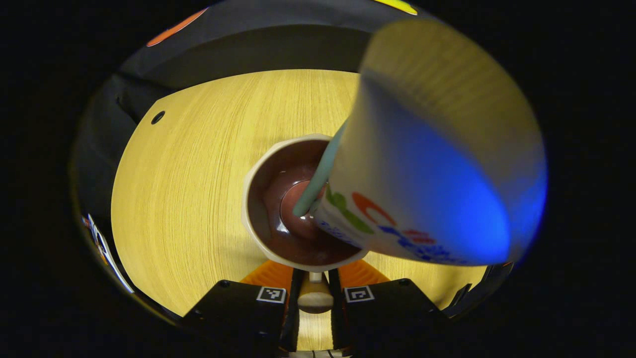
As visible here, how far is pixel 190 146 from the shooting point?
27.3cm

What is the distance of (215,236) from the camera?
0.725 ft

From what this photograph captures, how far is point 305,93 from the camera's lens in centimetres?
32.7

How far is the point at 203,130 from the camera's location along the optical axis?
11.40 inches

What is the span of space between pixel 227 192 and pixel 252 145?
110 millimetres

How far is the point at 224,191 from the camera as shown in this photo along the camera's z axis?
24.8cm

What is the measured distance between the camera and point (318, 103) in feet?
1.06

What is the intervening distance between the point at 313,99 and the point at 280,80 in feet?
0.39

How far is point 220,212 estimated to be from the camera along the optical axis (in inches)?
9.27

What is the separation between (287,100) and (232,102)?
0.476ft

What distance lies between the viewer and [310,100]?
0.32 meters

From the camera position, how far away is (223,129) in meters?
0.29

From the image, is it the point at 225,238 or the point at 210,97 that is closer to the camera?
the point at 225,238

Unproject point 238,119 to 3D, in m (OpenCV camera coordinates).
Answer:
(-0.172, -0.160, 0.298)

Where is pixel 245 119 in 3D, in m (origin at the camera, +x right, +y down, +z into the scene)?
(-0.155, -0.158, 0.298)

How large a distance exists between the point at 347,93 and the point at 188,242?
1.710ft

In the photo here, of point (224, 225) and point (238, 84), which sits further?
point (238, 84)

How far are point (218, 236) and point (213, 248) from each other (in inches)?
1.16

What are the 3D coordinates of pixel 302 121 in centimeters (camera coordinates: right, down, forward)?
(-2.7, -14.5, 30.5)

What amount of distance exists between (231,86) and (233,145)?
0.764 ft
